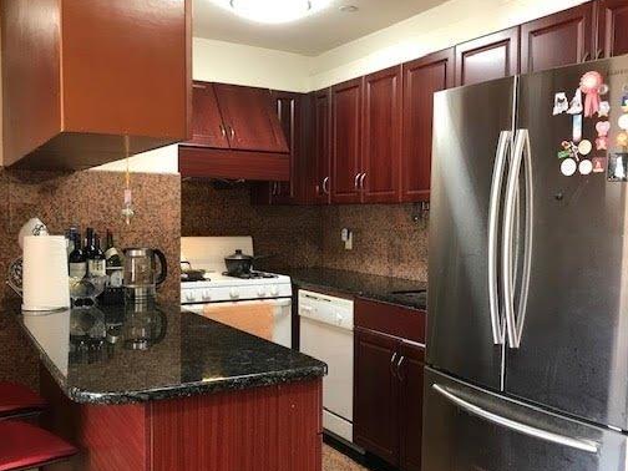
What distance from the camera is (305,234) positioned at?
4920 mm

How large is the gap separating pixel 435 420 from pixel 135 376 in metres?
1.44

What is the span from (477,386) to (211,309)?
196 cm

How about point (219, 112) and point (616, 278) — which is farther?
point (219, 112)

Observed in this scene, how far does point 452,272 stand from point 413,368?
78 cm

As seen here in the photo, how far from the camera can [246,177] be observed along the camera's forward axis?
423 cm

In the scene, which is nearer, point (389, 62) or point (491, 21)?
point (491, 21)

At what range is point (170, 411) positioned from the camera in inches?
55.9

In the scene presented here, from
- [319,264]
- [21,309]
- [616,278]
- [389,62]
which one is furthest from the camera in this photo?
[319,264]

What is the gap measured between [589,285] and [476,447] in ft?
2.53

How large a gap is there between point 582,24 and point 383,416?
6.62 ft

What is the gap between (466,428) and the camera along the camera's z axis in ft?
7.75

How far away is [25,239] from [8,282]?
1.49 feet

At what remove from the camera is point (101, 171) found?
302 centimetres

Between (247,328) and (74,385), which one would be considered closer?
(74,385)

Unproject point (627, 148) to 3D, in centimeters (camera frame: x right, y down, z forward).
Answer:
(89, -25, 184)

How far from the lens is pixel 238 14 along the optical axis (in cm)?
368

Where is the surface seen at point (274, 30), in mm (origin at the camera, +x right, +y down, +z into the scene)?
(-242, -1268, 4066)

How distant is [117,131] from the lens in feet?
5.67

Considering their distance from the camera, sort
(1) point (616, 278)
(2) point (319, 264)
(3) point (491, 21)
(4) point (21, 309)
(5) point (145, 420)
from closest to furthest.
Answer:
(5) point (145, 420) → (1) point (616, 278) → (4) point (21, 309) → (3) point (491, 21) → (2) point (319, 264)

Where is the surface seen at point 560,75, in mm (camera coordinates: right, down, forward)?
(768, -499, 2022)

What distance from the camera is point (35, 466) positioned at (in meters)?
1.79

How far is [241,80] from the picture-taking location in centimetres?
442
